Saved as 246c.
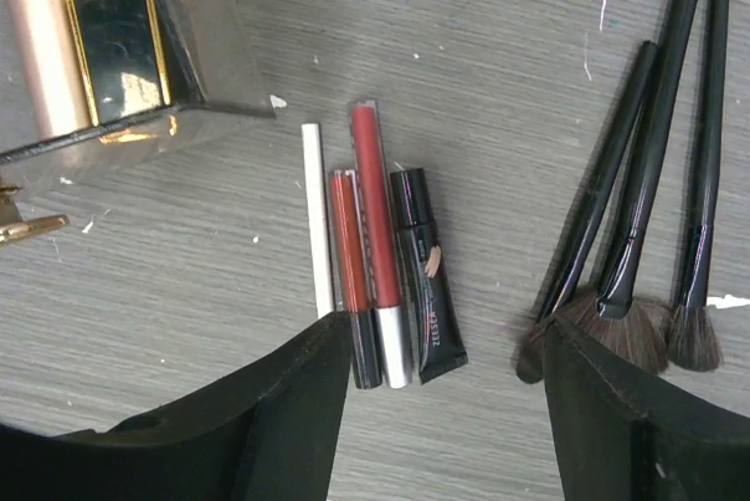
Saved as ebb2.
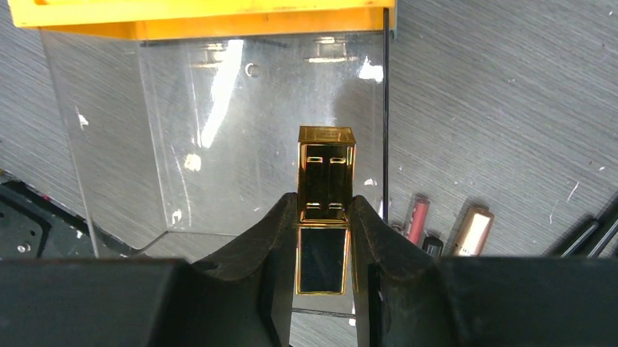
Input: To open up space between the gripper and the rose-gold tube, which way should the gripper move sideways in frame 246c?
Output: right
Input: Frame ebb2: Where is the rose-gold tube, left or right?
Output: right
